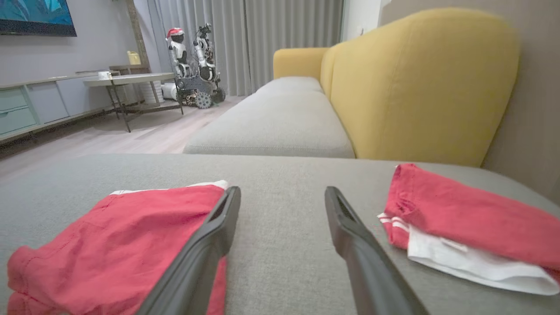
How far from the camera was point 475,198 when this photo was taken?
10.39 inches

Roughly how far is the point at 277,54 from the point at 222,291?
2.935 m

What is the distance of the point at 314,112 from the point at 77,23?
115.73 inches

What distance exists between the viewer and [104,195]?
0.341 meters

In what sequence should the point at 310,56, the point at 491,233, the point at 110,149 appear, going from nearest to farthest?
the point at 491,233
the point at 110,149
the point at 310,56

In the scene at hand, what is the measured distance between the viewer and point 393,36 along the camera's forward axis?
1.663 feet

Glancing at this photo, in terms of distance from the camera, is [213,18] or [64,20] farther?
[213,18]

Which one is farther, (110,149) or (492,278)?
(110,149)

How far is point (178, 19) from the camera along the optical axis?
3.248 m

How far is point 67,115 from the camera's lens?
1870 mm

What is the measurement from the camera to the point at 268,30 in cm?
319.5

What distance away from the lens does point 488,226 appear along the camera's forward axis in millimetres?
232

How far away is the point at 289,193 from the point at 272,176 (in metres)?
0.061

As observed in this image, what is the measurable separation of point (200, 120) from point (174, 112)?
25.37 inches

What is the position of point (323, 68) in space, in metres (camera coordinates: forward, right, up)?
(2.146, 0.422, 1.063)

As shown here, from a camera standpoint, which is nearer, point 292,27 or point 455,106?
point 455,106

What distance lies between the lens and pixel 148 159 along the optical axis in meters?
0.484

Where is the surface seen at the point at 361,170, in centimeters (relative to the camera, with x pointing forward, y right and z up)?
(40.5, 15.1, 0.9)

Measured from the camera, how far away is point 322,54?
249.3cm

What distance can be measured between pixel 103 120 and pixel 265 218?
2.890m

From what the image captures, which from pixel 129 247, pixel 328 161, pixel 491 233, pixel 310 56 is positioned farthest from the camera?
pixel 310 56

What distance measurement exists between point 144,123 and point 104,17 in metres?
1.583

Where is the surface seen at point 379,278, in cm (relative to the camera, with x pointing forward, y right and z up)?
(6.6, 3.0, -3.2)
